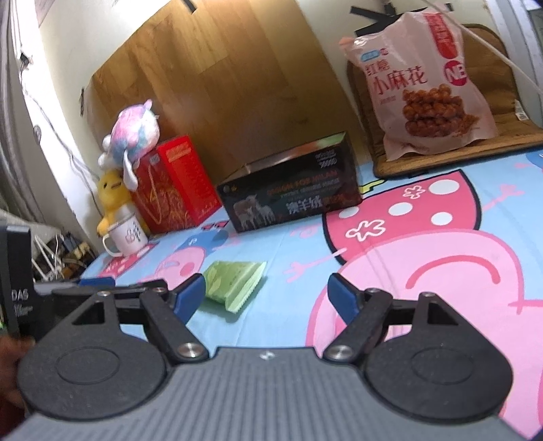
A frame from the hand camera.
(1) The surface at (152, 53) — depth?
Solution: It's about 494 millimetres away.
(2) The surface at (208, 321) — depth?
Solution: It's about 230 millimetres away.
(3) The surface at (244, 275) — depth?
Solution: It's about 243 millimetres away.
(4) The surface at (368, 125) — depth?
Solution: It's about 440 millimetres away.
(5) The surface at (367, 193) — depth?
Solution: It's about 328 millimetres away.
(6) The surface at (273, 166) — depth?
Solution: It's about 328 millimetres away.
